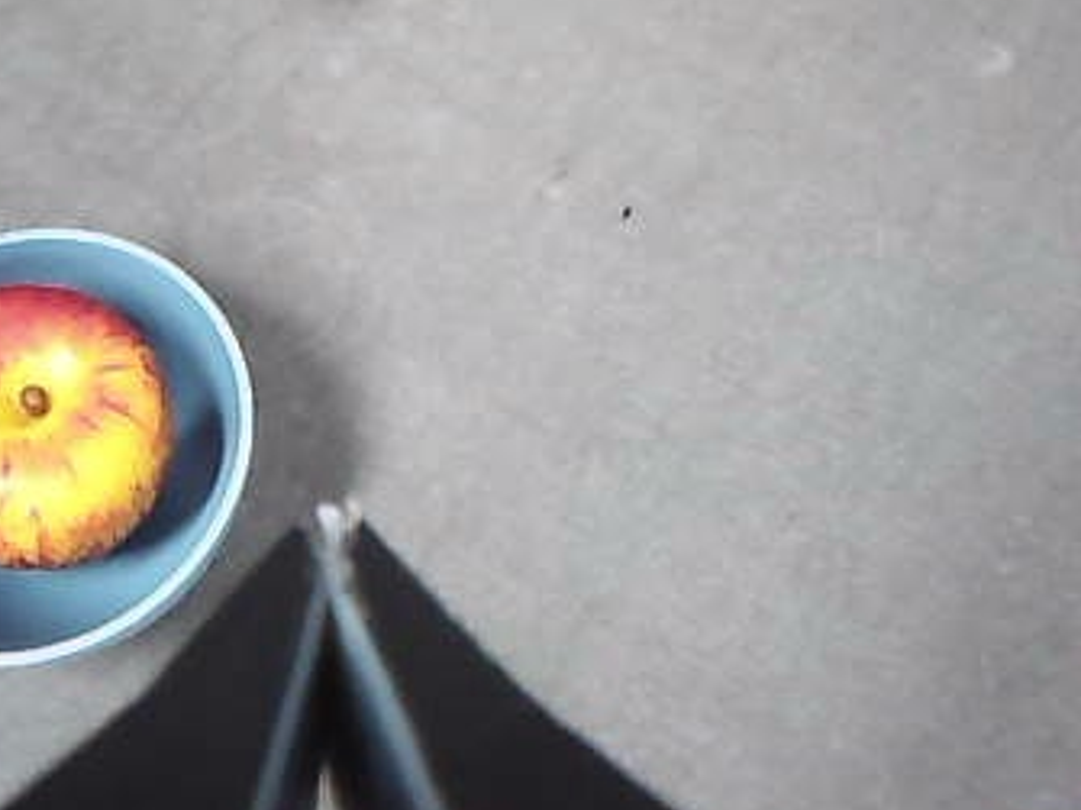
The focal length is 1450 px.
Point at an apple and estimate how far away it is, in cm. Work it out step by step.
Position in the image: (33, 414)
Opposite edges: (30, 285), (30, 566)
Apparent size = 566 - 285 = 281 px
Real size ≈ 7.4 cm
Depth = focal length · real size / apparent size = 1450 · 7.4 / 281 = 38.2 cm
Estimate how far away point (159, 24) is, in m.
0.503
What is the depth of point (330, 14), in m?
0.499
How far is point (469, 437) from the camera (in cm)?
43.0
